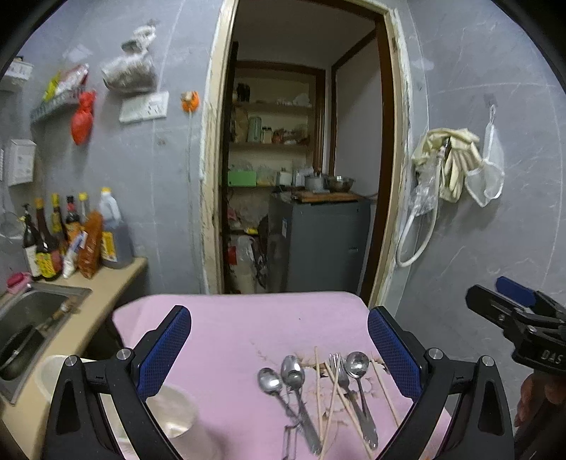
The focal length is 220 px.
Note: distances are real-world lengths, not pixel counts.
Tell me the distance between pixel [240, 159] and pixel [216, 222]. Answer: 134.1 cm
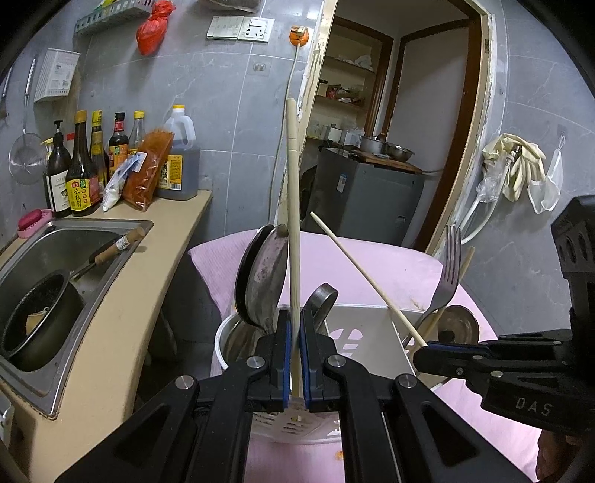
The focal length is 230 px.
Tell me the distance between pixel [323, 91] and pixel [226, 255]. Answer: 181.1 cm
